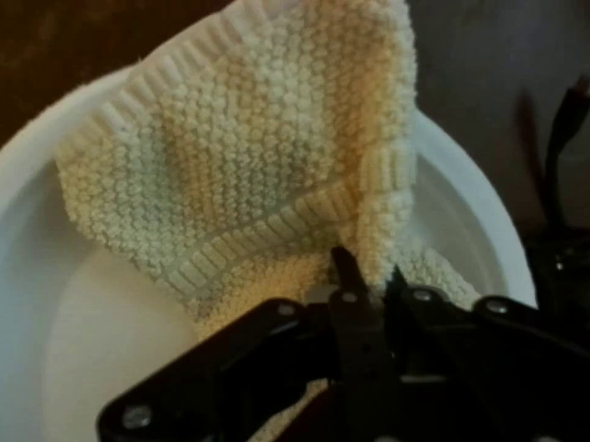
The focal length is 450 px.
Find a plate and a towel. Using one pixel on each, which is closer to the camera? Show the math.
Plate: at (21, 390), depth ≈ 18.0 cm
Towel: at (236, 166), depth ≈ 15.5 cm
Compare the depths: 15.5 < 18.0
Closer to the camera: towel
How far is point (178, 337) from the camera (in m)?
0.19
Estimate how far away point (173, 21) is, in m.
0.18
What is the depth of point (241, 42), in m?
0.14
